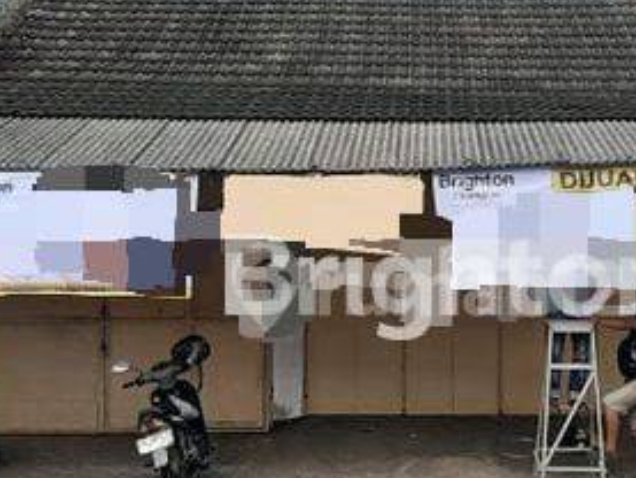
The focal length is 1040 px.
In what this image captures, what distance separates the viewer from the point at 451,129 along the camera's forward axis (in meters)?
9.10

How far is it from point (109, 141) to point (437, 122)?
9.26ft

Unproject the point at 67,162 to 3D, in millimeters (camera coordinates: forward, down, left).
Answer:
(8491, -595, 1937)

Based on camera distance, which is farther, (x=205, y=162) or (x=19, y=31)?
(x=19, y=31)

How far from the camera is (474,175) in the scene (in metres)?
8.11

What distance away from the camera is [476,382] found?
11.3 meters

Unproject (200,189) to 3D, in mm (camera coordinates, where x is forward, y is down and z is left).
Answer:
(9511, -435, 1028)

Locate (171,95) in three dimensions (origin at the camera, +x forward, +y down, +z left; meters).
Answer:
(10.31, -1.37, 1.39)

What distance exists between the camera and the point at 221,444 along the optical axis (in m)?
10.4

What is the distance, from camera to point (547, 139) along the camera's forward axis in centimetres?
866

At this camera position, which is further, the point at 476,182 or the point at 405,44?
the point at 405,44

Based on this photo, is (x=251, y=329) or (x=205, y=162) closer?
(x=205, y=162)

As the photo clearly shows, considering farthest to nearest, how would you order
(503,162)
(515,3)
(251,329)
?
(515,3), (251,329), (503,162)

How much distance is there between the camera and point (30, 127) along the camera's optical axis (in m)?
9.45

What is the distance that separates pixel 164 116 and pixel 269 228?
179 centimetres

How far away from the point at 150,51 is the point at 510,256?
5.34m

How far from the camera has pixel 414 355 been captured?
1140 cm

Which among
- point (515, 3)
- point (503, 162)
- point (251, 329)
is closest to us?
point (503, 162)

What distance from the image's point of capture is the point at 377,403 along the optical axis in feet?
37.5

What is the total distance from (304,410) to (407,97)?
363 centimetres

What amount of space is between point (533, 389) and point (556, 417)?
999 mm

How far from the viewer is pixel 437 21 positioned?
12513mm

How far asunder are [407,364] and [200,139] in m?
3.84
